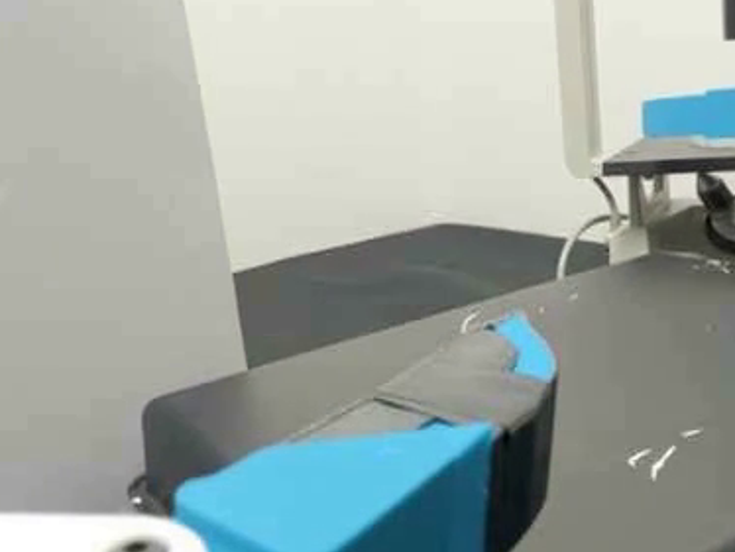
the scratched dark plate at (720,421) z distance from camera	33 cm
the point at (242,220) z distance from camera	123 cm
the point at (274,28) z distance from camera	123 cm
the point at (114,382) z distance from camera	43 cm
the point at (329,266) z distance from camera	120 cm
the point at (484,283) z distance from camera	100 cm
